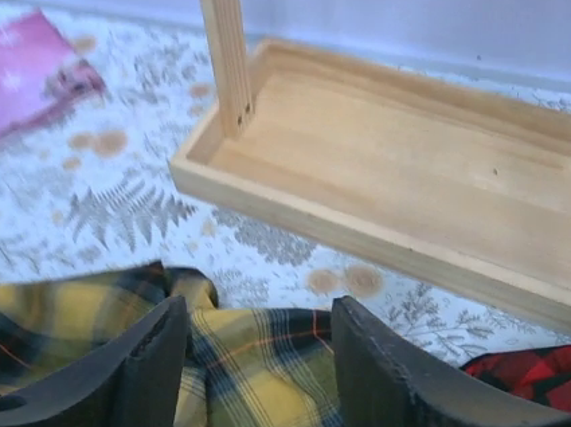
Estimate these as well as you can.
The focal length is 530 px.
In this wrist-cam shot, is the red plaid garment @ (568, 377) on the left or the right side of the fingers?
Right, no doubt.
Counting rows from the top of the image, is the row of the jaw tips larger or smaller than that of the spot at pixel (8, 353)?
The row number is smaller for the jaw tips.
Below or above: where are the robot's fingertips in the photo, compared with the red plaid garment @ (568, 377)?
The robot's fingertips appear above the red plaid garment @ (568, 377) in the photo.
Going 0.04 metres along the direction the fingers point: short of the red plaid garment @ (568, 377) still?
yes
